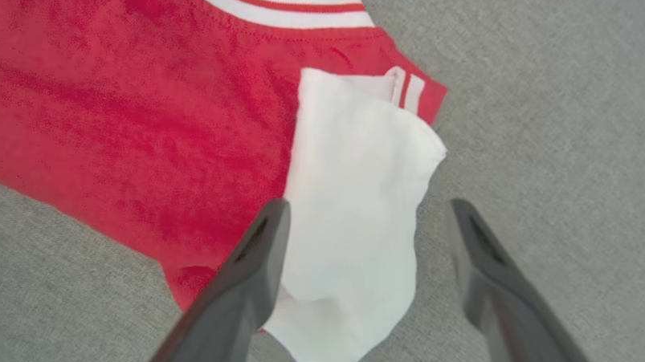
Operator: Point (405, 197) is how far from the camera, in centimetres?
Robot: 16.1 cm
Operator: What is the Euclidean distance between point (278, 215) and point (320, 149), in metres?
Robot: 0.057 m
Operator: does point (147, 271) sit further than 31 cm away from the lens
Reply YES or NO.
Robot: NO
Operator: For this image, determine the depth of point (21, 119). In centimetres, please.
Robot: 15.9 cm
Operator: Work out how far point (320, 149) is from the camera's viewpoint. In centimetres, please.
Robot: 15.2 cm
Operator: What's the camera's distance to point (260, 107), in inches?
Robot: 6.5 in
